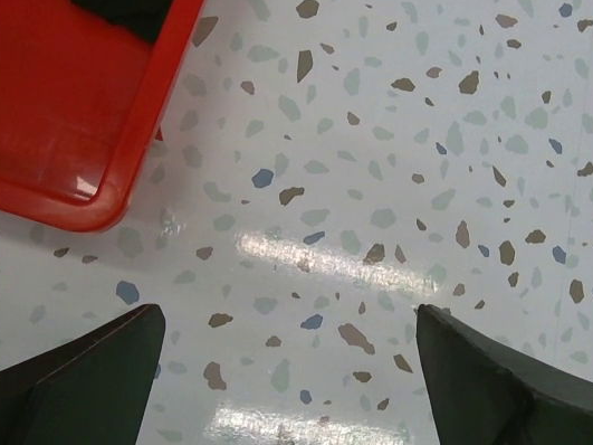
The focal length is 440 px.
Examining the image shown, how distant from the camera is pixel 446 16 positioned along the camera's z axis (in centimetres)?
35.3

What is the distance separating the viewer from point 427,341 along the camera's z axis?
0.132 metres

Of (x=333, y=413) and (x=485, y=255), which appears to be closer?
(x=333, y=413)

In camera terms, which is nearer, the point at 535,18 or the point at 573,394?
the point at 573,394

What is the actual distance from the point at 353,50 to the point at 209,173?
14.4 centimetres

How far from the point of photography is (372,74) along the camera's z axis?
33.1 cm

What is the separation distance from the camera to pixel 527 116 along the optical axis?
355 mm

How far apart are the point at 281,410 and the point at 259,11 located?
0.913 feet

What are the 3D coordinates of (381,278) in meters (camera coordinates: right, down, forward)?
(0.061, 0.040, 0.308)

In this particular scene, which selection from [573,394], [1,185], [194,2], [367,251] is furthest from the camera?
[367,251]

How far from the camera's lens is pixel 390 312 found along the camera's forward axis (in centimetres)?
30.5

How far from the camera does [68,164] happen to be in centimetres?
27.4

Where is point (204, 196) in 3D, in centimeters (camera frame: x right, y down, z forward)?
(-6.0, -1.7, 29.2)

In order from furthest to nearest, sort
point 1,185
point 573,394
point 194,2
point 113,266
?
point 113,266, point 194,2, point 1,185, point 573,394

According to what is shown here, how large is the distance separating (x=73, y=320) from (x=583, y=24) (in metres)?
0.471

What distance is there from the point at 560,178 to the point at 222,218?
27.6 cm

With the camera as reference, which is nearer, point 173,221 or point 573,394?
point 573,394

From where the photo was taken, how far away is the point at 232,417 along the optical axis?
10.75 inches

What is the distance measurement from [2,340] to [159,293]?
0.297ft

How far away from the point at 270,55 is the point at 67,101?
0.138 meters

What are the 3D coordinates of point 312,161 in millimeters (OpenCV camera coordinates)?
(11, -43, 311)

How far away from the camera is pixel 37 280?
26.3 cm

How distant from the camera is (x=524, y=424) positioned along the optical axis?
0.073 m
